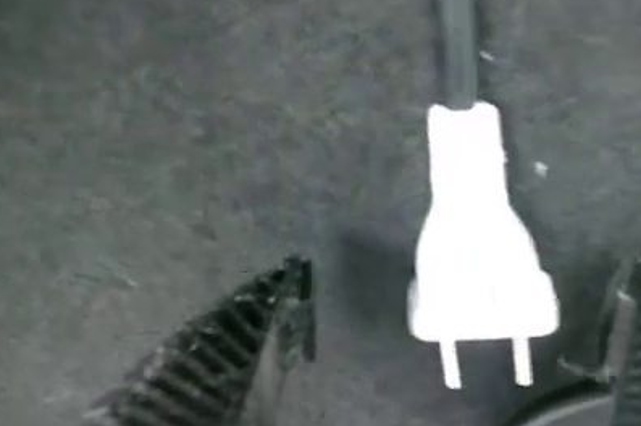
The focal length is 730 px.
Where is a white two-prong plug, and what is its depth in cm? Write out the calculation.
Location: (481, 288)
Opposite edges: (483, 104), (483, 339)
Size in the image = 339 − 104 = 235 px
Real size ≈ 4.1 cm
Distance from the camera = focal length × real size / size in the image = 730 × 4.1 / 235 = 12.7 cm
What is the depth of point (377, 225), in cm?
12.9
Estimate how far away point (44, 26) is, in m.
0.114
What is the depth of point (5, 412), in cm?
15.9
